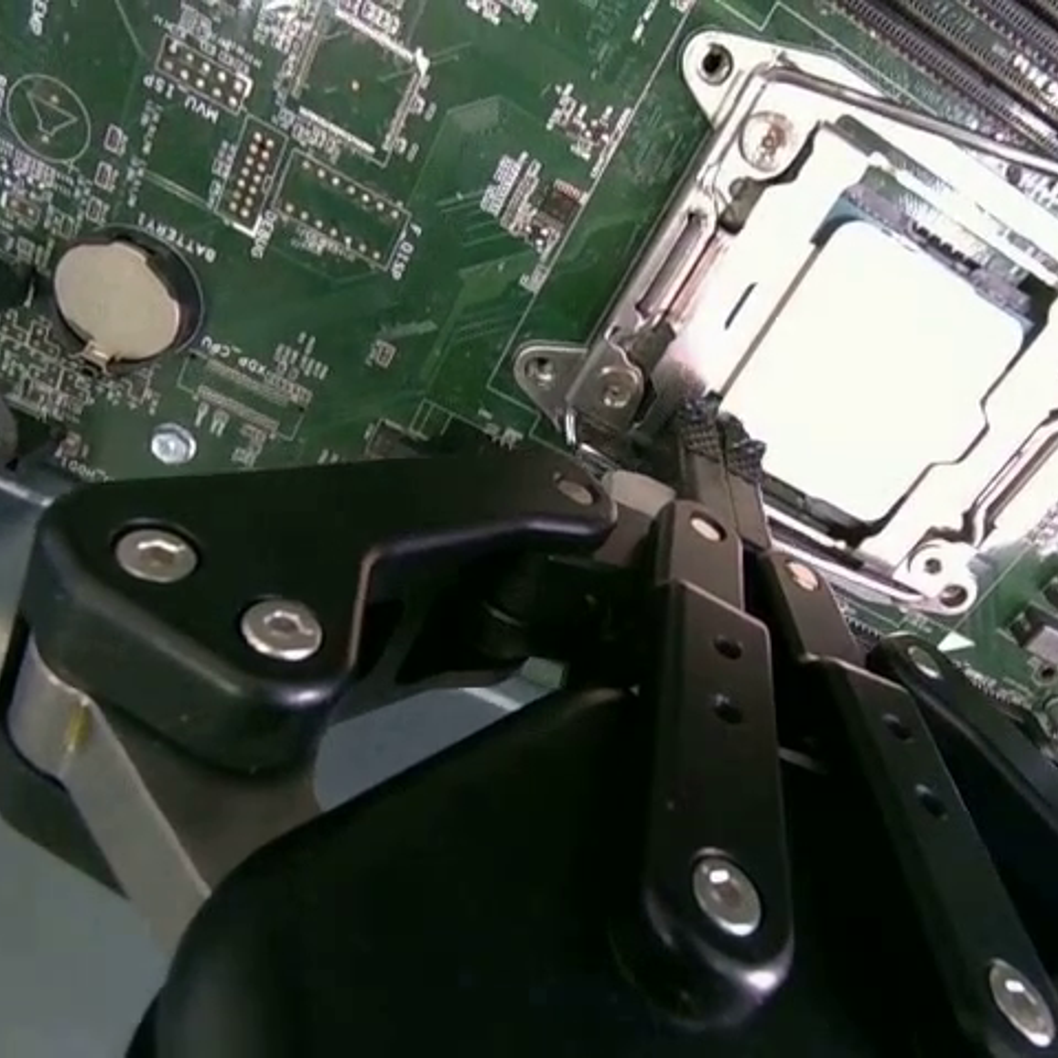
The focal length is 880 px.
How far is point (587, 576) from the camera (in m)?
0.110
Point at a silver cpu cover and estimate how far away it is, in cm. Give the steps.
Location: (926, 342)
Endpoints: (778, 497), (965, 152)
Apparent size = sqrt((965 - 778)^2 + (497 - 152)^2) = 392 px
True size: about 6.4 cm
Distance = focal length * true size / apparent size = 880 * 6.4 / 392 = 14.4 cm
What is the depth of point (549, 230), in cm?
14.2
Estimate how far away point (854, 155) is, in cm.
13.2
